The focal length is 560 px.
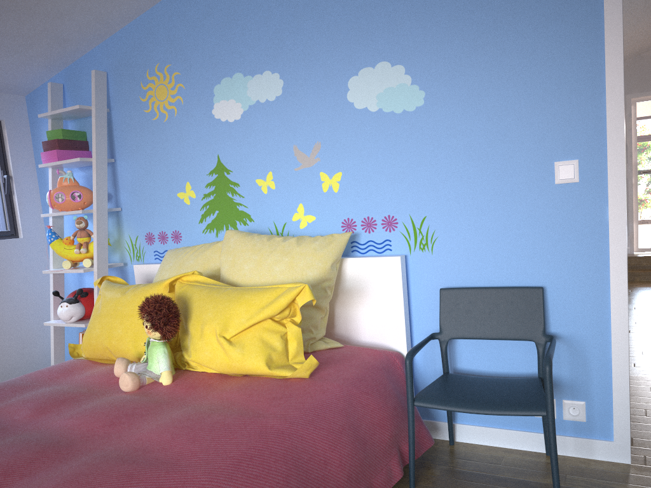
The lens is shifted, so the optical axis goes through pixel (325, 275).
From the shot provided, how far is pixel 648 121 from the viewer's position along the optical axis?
7.46m

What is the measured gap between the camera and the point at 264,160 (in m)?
2.65

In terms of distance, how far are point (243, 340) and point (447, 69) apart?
1.30 m

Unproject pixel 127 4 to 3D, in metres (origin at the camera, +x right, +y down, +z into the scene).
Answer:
(-0.97, -1.32, 2.75)

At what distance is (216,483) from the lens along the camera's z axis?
134 centimetres

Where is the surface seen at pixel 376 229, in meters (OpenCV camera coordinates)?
(0.22, -0.20, 2.43)

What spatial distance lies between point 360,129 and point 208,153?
33.1 inches

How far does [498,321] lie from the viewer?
217cm

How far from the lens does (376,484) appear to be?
185 cm

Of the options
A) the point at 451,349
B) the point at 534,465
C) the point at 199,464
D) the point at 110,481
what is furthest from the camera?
the point at 451,349

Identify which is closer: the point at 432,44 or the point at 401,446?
the point at 401,446

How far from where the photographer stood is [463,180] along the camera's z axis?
222cm

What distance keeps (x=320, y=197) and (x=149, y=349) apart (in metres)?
1.01

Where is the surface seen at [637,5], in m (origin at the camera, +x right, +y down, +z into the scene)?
(2.88, -2.49, 5.19)

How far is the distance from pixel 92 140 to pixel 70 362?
48.8 inches

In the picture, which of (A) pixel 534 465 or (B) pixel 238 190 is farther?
(B) pixel 238 190

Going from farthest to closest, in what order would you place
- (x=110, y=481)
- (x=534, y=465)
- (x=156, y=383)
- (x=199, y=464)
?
1. (x=534, y=465)
2. (x=156, y=383)
3. (x=199, y=464)
4. (x=110, y=481)

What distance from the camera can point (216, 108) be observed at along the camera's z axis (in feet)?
8.98

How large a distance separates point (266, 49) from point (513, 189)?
4.19ft

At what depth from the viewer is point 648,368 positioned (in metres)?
3.92

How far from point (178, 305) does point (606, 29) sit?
182 cm

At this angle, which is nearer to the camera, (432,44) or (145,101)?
(432,44)

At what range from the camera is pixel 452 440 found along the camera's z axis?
2.35 metres
